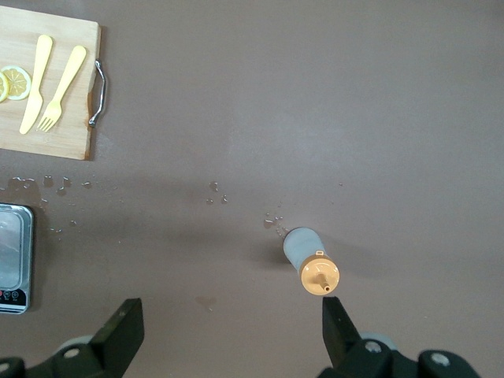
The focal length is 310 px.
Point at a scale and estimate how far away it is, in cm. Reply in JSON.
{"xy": [16, 218], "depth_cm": 53.2}
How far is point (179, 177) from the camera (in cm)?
56.3
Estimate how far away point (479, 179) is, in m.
0.569
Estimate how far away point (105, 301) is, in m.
0.585
